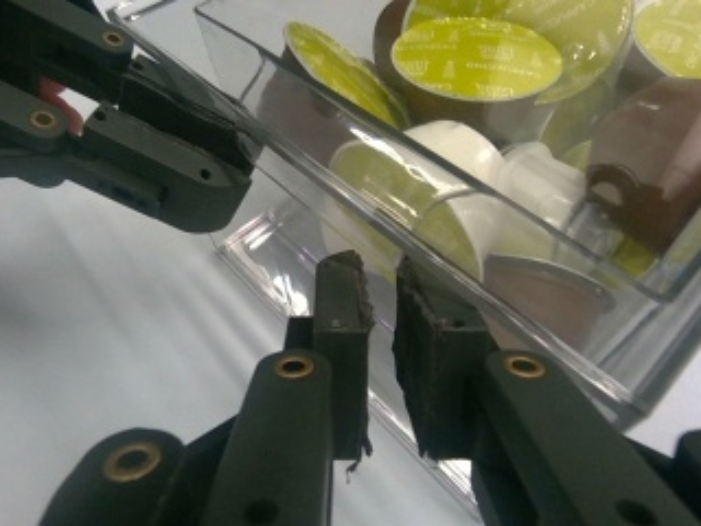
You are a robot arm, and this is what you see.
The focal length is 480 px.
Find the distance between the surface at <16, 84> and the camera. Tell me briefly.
Looks like 13.6 centimeters.

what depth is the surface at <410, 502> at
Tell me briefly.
I'd estimate 15.6 centimeters.

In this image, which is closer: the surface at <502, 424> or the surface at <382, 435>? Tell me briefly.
Should be the surface at <502, 424>.

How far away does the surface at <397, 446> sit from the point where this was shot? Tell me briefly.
16.7 centimeters.

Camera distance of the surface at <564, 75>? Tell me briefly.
13.7 centimeters, roughly.

